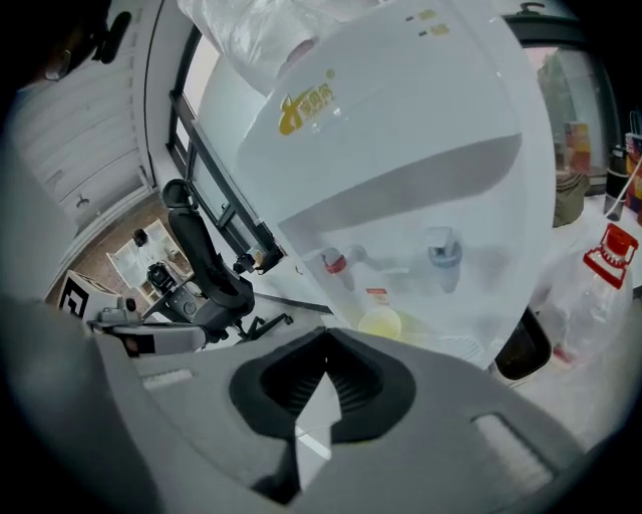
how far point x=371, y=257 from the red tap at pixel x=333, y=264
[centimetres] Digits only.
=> 6
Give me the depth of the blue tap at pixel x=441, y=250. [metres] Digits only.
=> 0.09
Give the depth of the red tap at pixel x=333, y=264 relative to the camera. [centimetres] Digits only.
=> 17
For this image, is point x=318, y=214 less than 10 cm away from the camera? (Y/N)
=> N
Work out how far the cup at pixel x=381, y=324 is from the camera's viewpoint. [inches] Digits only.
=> 10
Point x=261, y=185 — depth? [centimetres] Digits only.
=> 16
